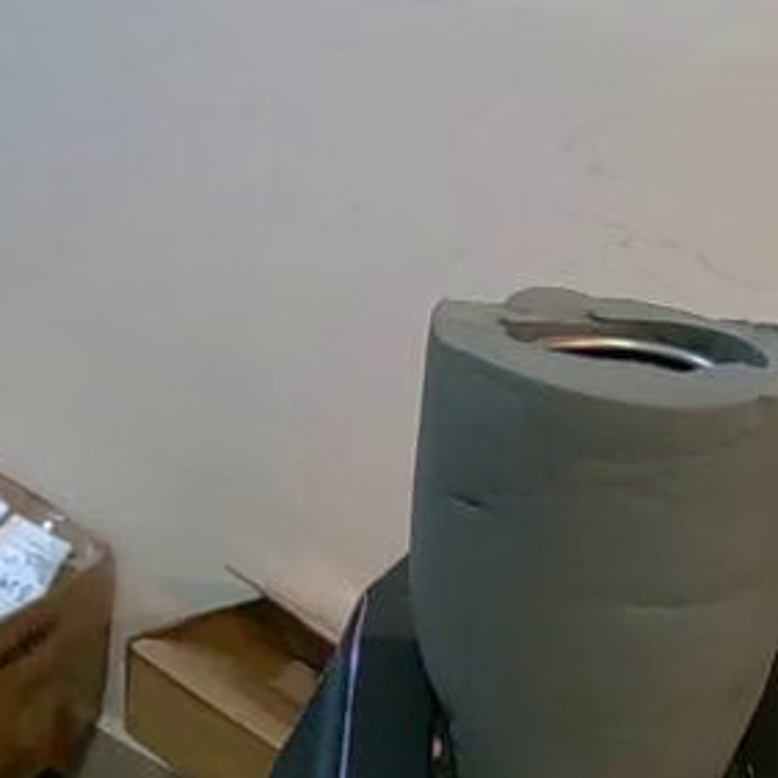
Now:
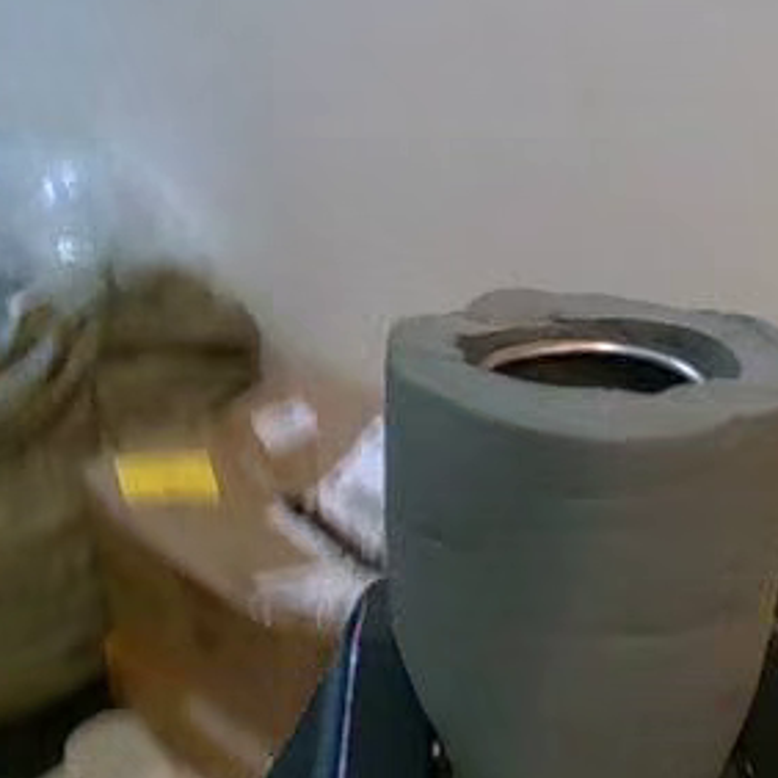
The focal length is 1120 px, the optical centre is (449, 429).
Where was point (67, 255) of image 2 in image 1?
out of view
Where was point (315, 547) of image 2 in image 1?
out of view
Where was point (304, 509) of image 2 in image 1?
out of view
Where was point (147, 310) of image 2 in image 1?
out of view
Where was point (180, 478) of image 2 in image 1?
out of view
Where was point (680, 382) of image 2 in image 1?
on the gripper
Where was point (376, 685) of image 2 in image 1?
on the gripper
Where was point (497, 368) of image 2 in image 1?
on the gripper
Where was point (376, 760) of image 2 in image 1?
on the gripper
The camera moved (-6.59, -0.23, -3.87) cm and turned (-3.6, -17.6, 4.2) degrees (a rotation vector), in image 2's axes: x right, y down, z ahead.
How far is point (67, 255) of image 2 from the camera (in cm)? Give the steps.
Same point in image 1: out of view, so can't triangulate
Depth ≈ 119.9 cm
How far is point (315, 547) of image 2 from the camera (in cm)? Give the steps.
Same point in image 1: out of view, so can't triangulate
Depth ≈ 104.8 cm
